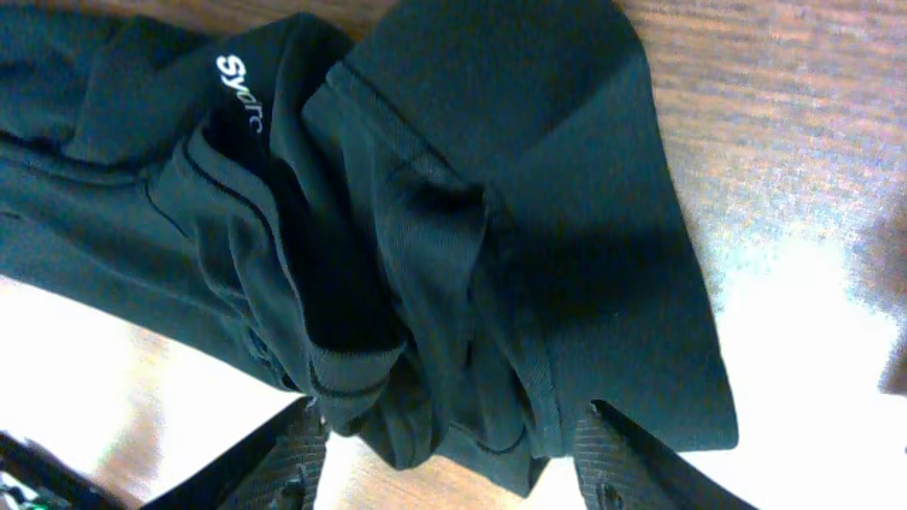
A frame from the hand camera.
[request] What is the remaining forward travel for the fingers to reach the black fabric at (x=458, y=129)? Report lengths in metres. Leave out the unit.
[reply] 0.09
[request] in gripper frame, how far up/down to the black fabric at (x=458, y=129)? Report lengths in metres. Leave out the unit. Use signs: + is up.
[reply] 0.04
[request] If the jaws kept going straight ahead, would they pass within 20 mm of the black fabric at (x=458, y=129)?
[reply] no
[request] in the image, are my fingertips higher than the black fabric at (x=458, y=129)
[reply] no
